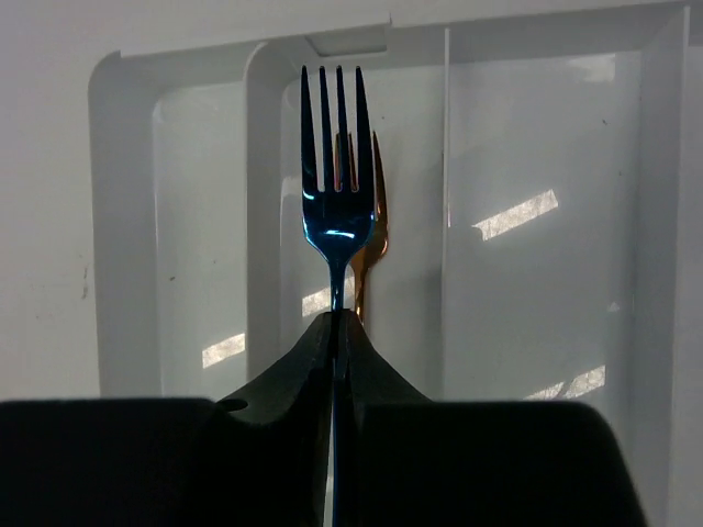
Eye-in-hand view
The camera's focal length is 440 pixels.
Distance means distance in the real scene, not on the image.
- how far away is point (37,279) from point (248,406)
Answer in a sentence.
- The segment joining point (248,406) and point (37,279) has a length of 246 mm.
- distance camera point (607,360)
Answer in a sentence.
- Point (607,360) lies at roughly 185 mm from the camera.
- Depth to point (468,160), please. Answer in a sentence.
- The distance between the lens and point (468,160) is 194 mm.
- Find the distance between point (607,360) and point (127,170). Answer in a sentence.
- Taking depth into account, point (607,360) and point (127,170) are 238 mm apart.
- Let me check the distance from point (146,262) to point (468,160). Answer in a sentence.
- The real-world distance between point (146,262) and point (468,160) is approximately 170 mm.
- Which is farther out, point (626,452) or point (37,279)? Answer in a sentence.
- For point (626,452) versus point (37,279), the deeper object is point (37,279).
